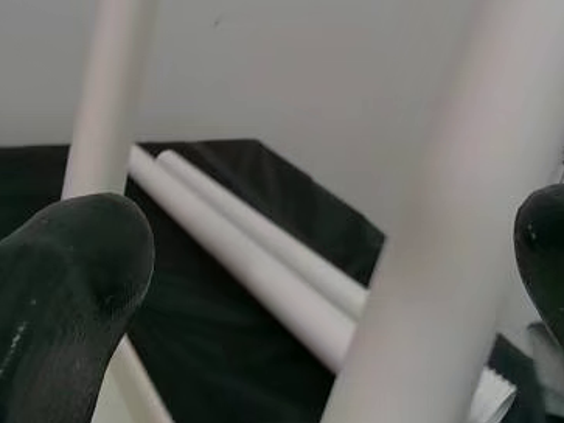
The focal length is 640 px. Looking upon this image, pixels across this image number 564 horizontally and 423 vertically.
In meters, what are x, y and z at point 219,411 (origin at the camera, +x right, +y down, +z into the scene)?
(-0.039, 0.124, 0.404)

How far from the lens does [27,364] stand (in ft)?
0.206

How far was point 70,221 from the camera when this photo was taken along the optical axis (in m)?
0.084

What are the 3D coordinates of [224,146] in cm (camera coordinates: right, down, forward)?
(-7.3, -8.3, 81.0)

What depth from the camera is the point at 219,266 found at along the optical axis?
0.540 m

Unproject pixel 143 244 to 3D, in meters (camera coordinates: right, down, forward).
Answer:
(-0.021, 0.005, 0.098)

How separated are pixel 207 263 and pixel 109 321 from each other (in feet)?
1.511

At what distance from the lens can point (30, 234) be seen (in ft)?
0.257

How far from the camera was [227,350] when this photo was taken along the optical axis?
1.481 ft

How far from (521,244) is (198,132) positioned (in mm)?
709

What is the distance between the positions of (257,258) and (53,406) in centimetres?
43.2

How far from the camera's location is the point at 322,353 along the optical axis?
1.466ft

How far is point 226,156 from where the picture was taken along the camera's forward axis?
0.789 m

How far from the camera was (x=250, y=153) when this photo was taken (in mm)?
811

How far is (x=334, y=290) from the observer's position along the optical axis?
483 mm

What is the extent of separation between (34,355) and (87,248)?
1.8 centimetres
